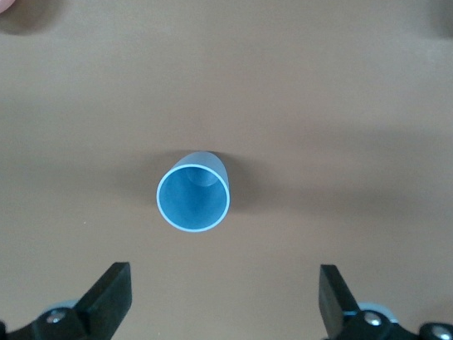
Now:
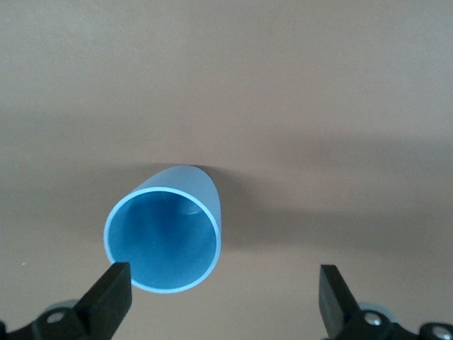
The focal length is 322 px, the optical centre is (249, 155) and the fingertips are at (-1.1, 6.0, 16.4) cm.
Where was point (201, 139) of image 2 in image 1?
[214, 132]
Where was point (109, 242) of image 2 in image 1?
[160, 203]
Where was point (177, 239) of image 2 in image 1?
[198, 202]
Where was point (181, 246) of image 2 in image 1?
[200, 206]
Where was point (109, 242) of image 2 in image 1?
[160, 202]
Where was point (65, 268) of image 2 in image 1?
[118, 226]
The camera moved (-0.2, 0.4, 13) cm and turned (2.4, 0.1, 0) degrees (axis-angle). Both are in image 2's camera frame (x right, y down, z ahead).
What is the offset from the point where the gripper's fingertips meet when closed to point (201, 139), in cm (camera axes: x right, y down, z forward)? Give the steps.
Match in image 1: (214, 132)
Lens distortion: small
Without the rotation = (214, 132) rotated by (-2.4, -0.1, 0) degrees = (214, 146)
Parallax in x = 214 - 201 = 13 px
Pixels from centre = 214 - 249 = -35 px
Depth = (focal length * move right - pixels from centre * move ahead) / parallax = (322 * (-0.2) - (-35) * 13) / 13 = (-64.4 - (-455)) / 13 = 390.6 / 13 = 30.0 cm
Right of the camera = (x - centre x) * depth / focal length = (201 - 249) * 30.0 / 322 = -4.5 cm
Down from the camera = (y - centre y) * depth / focal length = (139 - 155) * 30.0 / 322 = -1.5 cm
Offset = (right, down, depth) - fingertips = (-4.5, -1.5, 30.0) - (-1.1, 6.0, 16.4) = (-3.4, -7.5, 13.6) cm
Between the fingers? no
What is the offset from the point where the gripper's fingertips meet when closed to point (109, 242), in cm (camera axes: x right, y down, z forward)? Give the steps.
Match in image 1: (160, 203)
Lens distortion: small
Without the rotation = (160, 203) rotated by (-2.4, -0.1, 0) degrees = (159, 217)
Parallax in x = 159 - 109 = 50 px
Pixels from centre = 159 - 249 = -90 px
Depth = (focal length * move right - pixels from centre * move ahead) / parallax = (322 * (-0.2) - (-90) * 13) / 50 = (-64.4 - (-1170)) / 50 = 1105.6 / 50 = 22.1 cm
Right of the camera = (x - centre x) * depth / focal length = (109 - 249) * 22.1 / 322 = -9.6 cm
Down from the camera = (y - centre y) * depth / focal length = (242 - 155) * 22.1 / 322 = 6.0 cm
Offset = (right, down, depth) - fingertips = (-9.6, 6.0, 22.1) - (-1.1, 6.0, 16.4) = (-8.5, 0.0, 5.7) cm
Between the fingers? no
